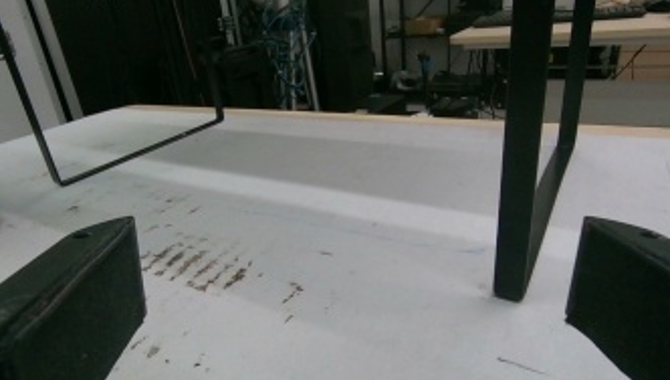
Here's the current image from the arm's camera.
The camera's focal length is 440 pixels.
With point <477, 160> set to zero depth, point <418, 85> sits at 265 cm.
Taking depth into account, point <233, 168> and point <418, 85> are 278 cm apart.
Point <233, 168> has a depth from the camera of 36 cm.
